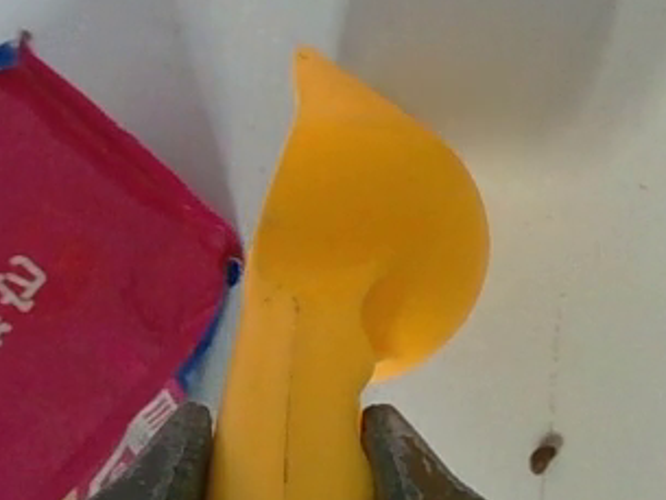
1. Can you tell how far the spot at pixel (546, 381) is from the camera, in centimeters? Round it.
The spot at pixel (546, 381) sits about 23 cm away.
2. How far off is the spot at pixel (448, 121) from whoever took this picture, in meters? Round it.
Estimated at 0.25 m.
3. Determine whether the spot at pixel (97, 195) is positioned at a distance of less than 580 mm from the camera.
Yes
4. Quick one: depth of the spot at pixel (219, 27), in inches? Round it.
13 in from the camera.
